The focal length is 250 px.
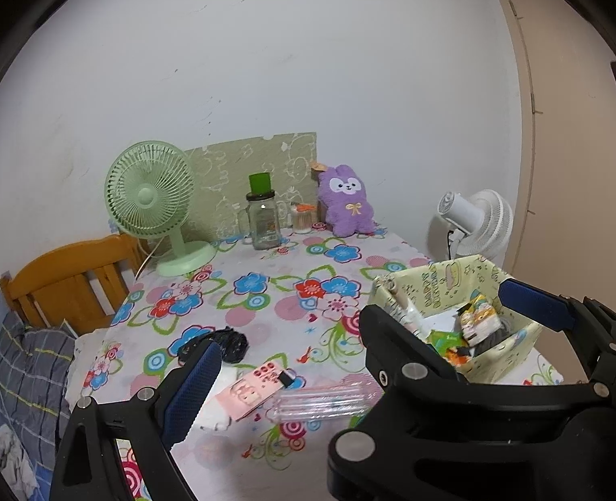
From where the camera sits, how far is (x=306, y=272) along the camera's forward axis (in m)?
0.501

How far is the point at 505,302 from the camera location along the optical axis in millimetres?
119

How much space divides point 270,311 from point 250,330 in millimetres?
51

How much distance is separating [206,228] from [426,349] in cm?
72.3

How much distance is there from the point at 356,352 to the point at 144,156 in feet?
1.672

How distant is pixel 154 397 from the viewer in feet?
0.206

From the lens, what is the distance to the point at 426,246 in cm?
92.9

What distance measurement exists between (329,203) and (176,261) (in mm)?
425

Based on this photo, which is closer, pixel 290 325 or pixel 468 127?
pixel 290 325

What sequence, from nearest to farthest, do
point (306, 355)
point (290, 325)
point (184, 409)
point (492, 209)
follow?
point (184, 409), point (306, 355), point (290, 325), point (492, 209)

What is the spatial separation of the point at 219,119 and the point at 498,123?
3.729ft

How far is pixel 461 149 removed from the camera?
0.790 m

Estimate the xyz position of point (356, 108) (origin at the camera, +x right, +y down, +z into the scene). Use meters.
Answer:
(0.143, -0.436, 0.660)

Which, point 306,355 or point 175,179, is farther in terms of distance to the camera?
point 175,179

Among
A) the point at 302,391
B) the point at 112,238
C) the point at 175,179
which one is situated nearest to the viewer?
the point at 302,391

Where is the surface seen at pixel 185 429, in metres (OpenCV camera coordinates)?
(-0.046, 0.064, 0.065)

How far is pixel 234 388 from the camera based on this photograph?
0.785 ft

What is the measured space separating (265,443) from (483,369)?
0.722ft

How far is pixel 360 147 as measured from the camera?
0.714m

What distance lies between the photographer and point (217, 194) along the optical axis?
0.670 metres

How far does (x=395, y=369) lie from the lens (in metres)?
0.065

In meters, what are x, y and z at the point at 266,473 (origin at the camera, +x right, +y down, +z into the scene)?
(-0.042, 0.207, 0.160)

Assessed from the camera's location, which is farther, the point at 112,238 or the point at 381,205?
the point at 381,205
